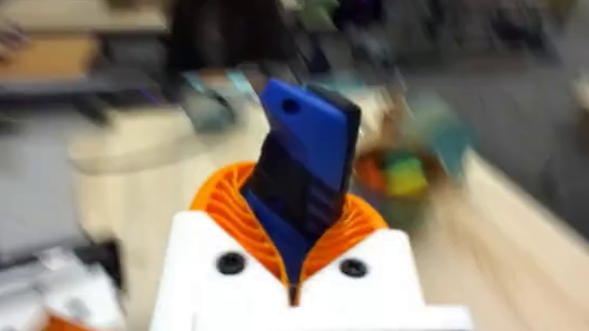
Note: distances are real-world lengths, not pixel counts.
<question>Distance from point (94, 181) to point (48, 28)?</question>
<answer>62.5 inches</answer>
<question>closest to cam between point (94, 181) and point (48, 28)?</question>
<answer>point (94, 181)</answer>
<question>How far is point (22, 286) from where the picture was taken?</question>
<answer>10.0 inches</answer>
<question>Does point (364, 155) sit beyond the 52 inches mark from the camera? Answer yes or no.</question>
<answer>no</answer>
